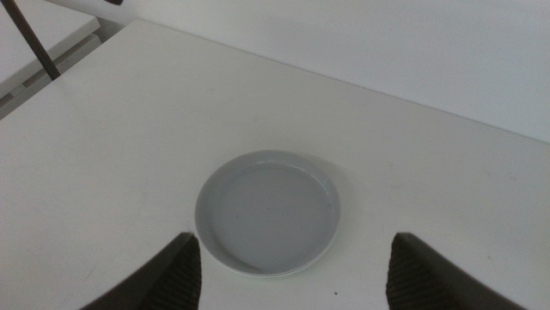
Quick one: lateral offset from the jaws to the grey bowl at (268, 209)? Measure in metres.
left: 0.017
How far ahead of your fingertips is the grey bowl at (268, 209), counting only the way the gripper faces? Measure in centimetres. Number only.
35.9
